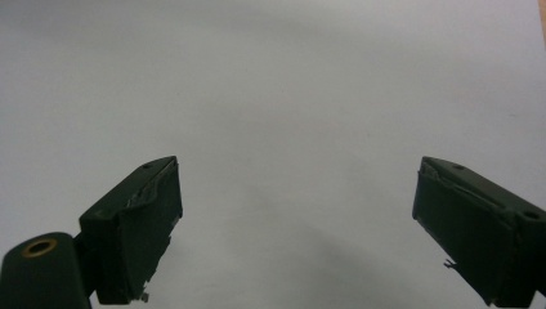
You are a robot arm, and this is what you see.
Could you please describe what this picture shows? The picture shows two gripper fingers at the lower left and right, held open over a plain, empty surface.
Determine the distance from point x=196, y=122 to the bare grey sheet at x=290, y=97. 60 mm
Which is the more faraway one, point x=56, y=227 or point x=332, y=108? point x=332, y=108
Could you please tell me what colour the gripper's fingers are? The gripper's fingers are black.
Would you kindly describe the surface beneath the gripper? It is a plain, pale grey surface with nothing resting on it between the fingers.
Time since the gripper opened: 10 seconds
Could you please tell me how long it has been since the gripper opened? It has been 10 seconds since the gripper opened.
